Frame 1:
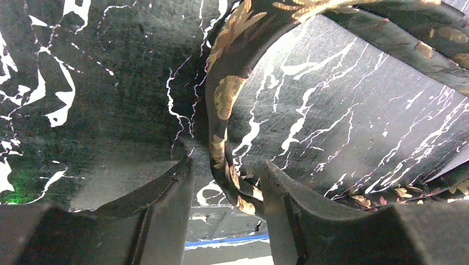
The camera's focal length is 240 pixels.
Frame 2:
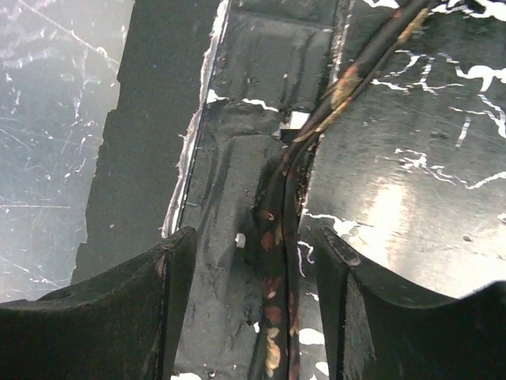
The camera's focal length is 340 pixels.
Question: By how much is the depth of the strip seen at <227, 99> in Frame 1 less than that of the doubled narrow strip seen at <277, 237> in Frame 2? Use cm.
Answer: 10.1cm

